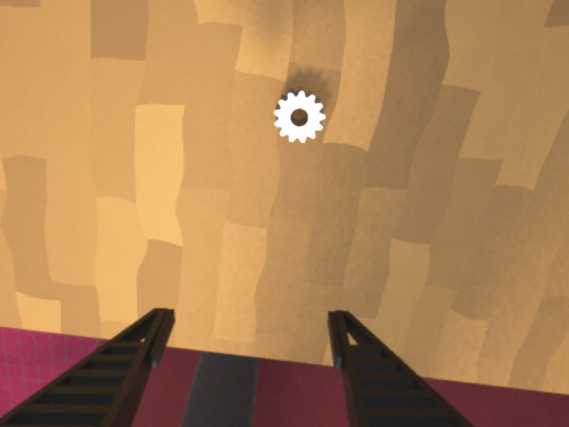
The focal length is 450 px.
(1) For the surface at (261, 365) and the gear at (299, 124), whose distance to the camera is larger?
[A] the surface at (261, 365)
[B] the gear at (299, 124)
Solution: [A] the surface at (261, 365)
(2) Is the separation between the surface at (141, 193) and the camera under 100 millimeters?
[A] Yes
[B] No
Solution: [B] No
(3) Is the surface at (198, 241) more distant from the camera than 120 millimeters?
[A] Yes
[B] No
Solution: [A] Yes
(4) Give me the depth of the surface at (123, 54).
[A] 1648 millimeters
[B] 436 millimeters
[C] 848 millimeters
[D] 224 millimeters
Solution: [D] 224 millimeters
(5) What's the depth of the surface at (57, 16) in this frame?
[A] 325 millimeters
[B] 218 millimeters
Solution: [B] 218 millimeters
